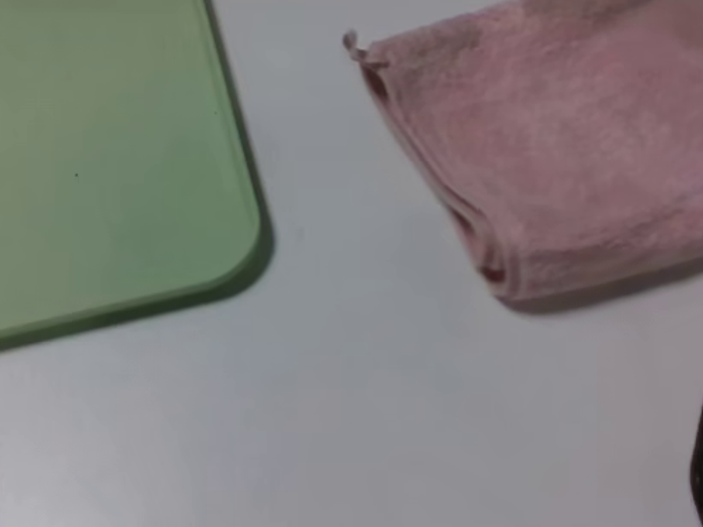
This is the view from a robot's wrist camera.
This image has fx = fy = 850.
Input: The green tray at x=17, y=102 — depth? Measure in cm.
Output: 46.9 cm
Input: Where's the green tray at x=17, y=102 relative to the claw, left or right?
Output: left
